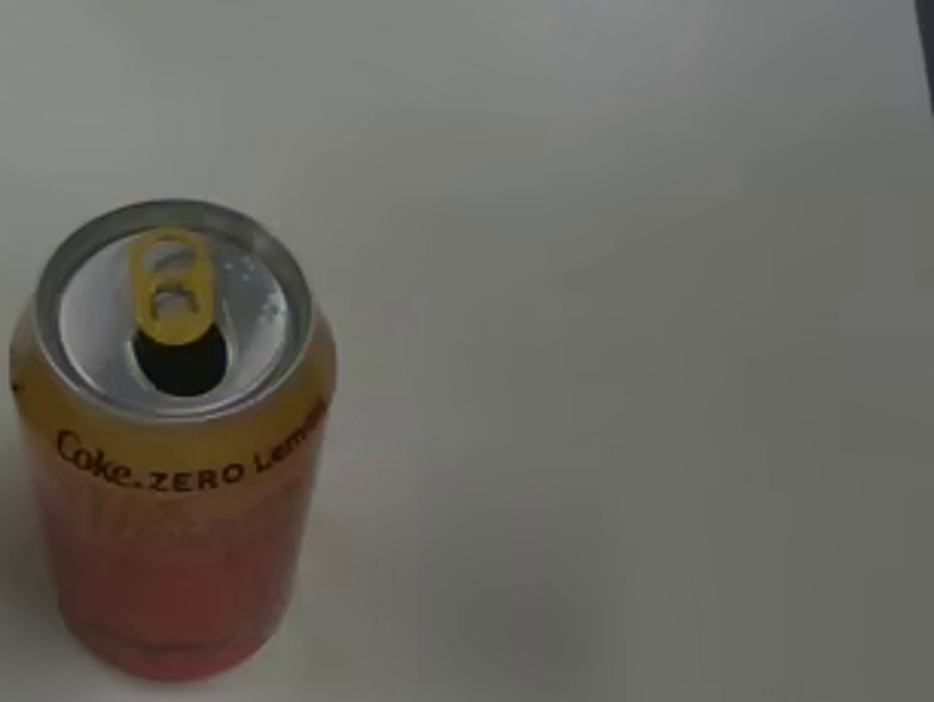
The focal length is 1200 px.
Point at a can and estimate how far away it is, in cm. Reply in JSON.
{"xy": [172, 404], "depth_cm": 22.3}
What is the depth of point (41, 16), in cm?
45.0
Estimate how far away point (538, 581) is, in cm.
34.4
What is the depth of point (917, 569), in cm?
35.4
